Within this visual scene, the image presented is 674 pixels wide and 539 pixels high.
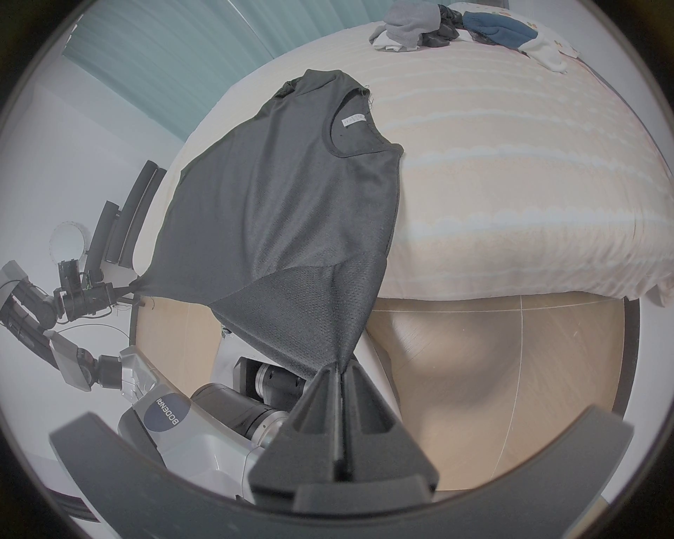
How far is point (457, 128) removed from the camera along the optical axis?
15.2cm

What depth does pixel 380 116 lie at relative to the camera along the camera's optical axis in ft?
0.658

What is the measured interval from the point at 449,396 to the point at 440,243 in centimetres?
50.7

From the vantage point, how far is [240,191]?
26.7cm

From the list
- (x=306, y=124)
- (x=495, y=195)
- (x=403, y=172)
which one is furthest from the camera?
(x=306, y=124)

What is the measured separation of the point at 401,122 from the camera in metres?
0.184

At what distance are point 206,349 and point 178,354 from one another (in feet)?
1.237

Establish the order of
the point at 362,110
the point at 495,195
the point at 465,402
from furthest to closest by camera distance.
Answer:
1. the point at 465,402
2. the point at 362,110
3. the point at 495,195

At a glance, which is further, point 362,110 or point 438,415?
point 438,415

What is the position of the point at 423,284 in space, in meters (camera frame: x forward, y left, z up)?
(0.204, -0.103, -0.017)

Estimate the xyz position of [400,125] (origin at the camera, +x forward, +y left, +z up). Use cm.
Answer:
(18.3, -7.9, 17.9)

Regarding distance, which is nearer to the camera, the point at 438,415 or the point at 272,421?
the point at 272,421

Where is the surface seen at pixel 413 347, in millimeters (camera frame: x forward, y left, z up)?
(482, -223, -228)

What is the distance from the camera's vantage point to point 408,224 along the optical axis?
15.8cm

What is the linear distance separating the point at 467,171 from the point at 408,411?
0.589 m

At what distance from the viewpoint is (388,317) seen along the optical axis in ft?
1.764

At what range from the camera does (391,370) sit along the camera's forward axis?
1.567 ft

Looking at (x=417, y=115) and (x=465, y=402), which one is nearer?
(x=417, y=115)

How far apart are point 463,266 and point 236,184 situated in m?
0.362

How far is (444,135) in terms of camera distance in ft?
0.512

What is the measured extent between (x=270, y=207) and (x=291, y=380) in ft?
1.256

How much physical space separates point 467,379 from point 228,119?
1.114m

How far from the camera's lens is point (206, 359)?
31.24 inches
